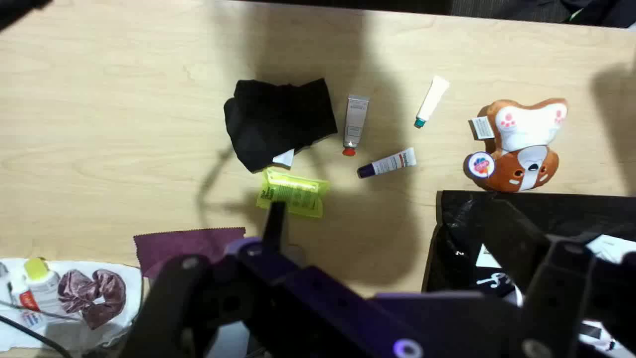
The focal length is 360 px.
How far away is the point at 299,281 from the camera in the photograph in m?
0.093

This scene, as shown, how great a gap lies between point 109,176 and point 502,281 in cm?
60.2

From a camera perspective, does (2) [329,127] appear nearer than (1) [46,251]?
Yes

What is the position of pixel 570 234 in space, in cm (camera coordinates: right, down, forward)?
(38.5, 8.4, 56.2)

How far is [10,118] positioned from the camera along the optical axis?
48.5 centimetres

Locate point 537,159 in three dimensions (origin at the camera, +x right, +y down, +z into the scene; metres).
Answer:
(0.290, -0.028, 0.484)

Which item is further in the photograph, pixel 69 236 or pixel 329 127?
pixel 69 236

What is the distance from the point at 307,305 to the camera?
0.277 feet

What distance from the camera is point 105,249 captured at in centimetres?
55.7

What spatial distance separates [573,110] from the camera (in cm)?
51.8

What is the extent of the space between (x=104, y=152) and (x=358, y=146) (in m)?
0.354

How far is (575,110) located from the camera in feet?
1.700

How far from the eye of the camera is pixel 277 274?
103 millimetres

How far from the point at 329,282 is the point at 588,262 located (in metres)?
0.080

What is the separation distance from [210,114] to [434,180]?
0.336 meters

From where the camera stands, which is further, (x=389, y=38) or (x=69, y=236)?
(x=69, y=236)

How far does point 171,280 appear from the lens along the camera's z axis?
100 mm
